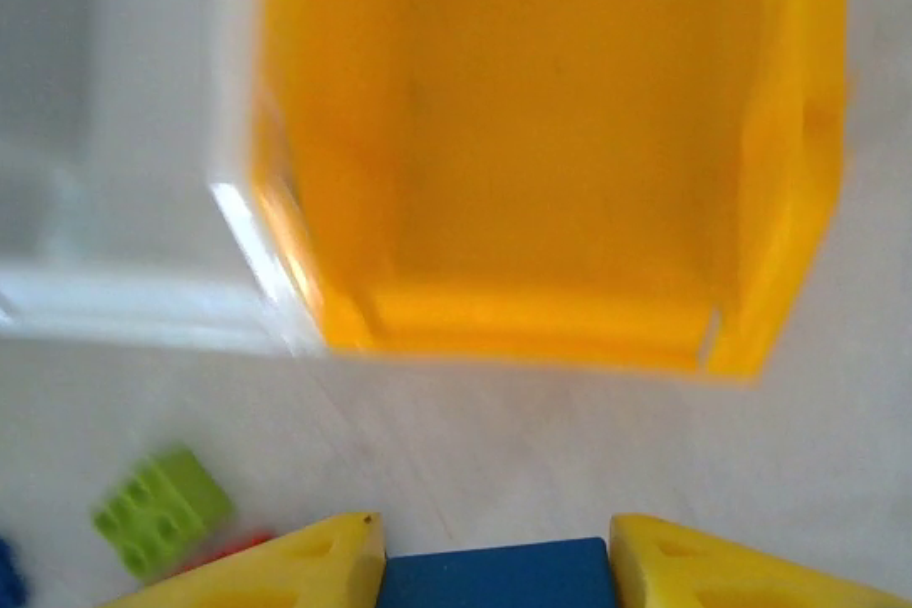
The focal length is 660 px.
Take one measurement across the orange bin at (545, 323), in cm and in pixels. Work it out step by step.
Physical span ≈ 11.9 cm
Edge pixels: (251, 125), (842, 137)
Span in the image = √((842 − 251)² + (137 − 125)²) = 591 px
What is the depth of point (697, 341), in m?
0.166
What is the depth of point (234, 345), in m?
0.230
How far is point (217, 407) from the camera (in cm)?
23.1
